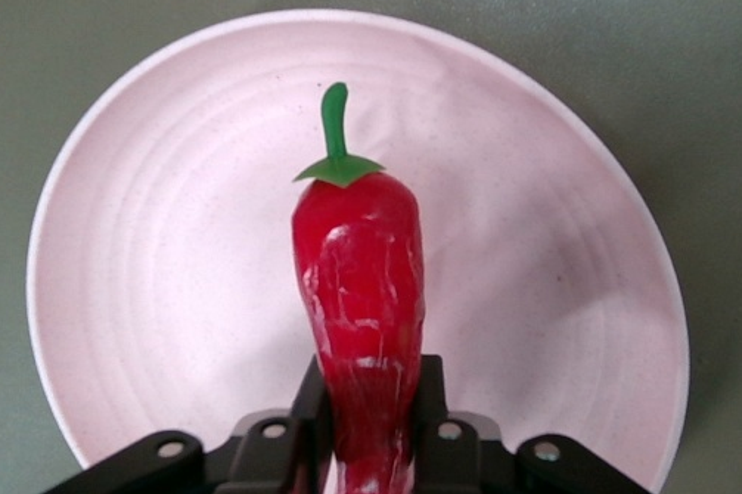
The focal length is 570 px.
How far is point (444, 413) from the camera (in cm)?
12.8
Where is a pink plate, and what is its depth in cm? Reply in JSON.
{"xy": [157, 254], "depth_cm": 18.8}
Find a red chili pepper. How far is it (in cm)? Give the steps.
Position in the image: (359, 270)
Opposite edges: (306, 307), (423, 296)
Size in the image = sqrt((423 - 306)^2 + (307 - 296)^2) = 118 px
Actual size ≈ 2.6 cm
Distance = focal length * actual size / size in the image = 570 * 2.6 / 118 = 12.6 cm
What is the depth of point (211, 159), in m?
0.177
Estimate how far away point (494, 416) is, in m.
0.180
